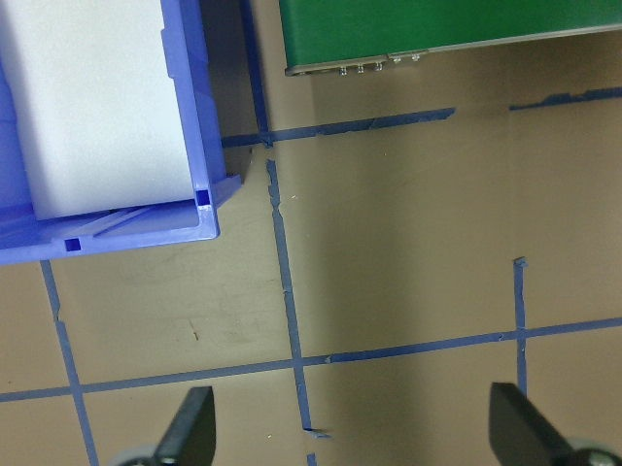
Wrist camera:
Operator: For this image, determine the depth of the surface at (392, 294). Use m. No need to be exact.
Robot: 0.46
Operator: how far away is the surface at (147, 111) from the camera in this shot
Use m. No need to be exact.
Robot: 0.39
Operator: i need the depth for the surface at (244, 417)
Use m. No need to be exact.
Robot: 0.49
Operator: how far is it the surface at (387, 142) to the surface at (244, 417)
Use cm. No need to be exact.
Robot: 33
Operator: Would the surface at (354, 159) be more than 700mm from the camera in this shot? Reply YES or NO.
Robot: NO
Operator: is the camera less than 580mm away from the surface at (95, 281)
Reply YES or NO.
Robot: YES
